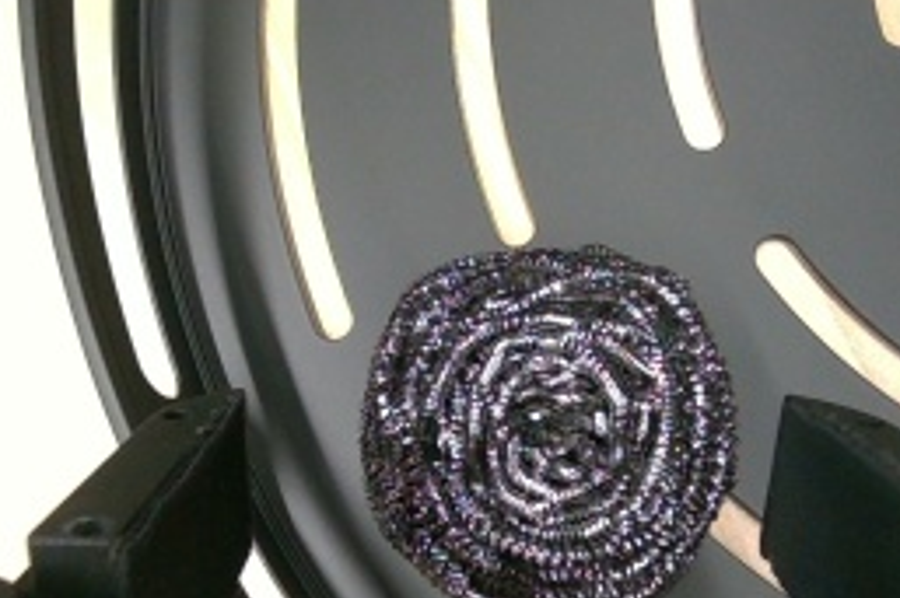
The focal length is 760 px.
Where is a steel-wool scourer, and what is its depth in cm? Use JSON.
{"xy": [548, 435], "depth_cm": 10.8}
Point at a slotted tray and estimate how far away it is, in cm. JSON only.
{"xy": [814, 120], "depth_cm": 14.4}
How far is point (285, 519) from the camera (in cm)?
15.3
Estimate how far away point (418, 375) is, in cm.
11.3
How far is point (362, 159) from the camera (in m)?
0.16
